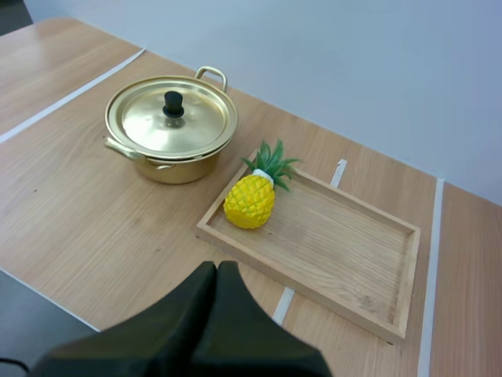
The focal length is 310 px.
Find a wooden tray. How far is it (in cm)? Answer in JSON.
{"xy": [343, 253], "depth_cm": 39.4}
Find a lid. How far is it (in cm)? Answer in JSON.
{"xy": [165, 117], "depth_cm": 39.4}
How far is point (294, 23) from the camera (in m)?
0.46
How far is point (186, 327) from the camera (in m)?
0.07
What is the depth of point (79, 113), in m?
0.48
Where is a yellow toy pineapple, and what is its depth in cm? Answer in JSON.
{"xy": [248, 206], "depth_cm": 34.9}
